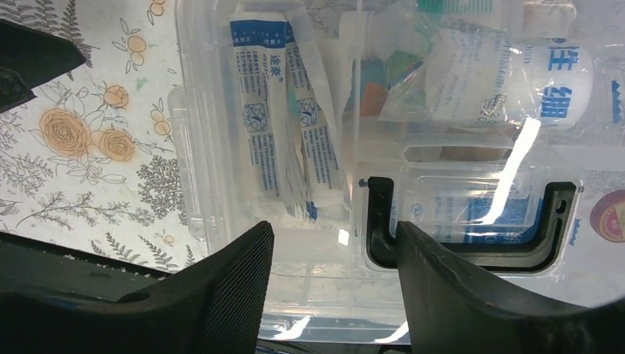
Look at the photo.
Of pixel 91,215 and pixel 253,315, the one sitting further away is pixel 91,215.
Relative to the camera, pixel 175,159 sits at a depth of 30 cm.
Judging by eye, pixel 22,251 is 36 cm from the camera.
From the viewpoint of this photo, pixel 79,171 is 32 cm away.
Pixel 386,192 has a depth from the camera of 15 cm.
From the viewpoint of this photo, pixel 167,28 is 26 cm away.
